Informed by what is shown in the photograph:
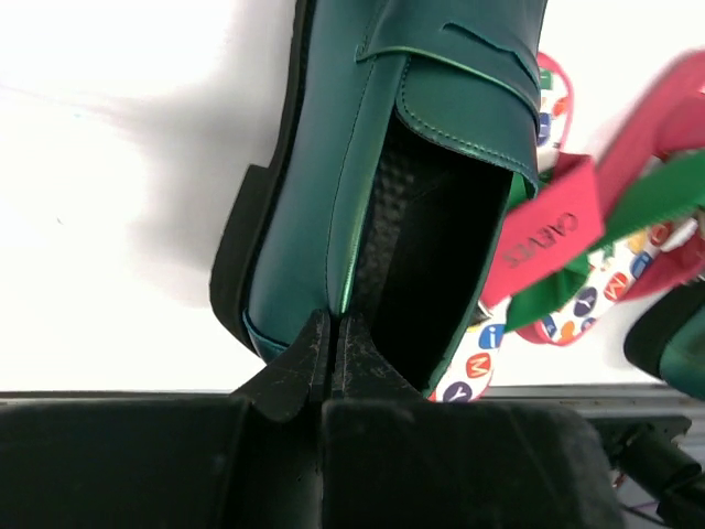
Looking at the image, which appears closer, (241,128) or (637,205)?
(241,128)

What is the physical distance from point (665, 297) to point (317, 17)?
17.04 inches

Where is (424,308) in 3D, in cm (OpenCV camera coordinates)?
(3.3, 1.8, 20.5)

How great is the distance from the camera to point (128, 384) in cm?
27.1

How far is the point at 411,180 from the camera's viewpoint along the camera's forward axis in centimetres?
21.7

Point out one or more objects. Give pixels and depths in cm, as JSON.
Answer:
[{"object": "dark teal slip-on", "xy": [331, 165], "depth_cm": 14.8}]

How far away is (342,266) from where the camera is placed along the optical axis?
134 mm

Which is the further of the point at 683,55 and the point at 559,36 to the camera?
the point at 683,55

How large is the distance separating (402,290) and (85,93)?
180 mm

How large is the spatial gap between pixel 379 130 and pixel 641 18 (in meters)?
0.277

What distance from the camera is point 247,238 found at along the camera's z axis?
0.178 meters

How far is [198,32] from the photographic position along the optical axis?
0.691 ft

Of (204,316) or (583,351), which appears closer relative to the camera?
(204,316)

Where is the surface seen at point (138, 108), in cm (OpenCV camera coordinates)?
(-10.9, -8.1, 21.4)

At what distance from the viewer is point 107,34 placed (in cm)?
19.9

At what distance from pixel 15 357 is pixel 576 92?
0.393 metres

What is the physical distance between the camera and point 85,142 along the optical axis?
0.212 metres

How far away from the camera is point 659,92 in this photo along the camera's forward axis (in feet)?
1.029
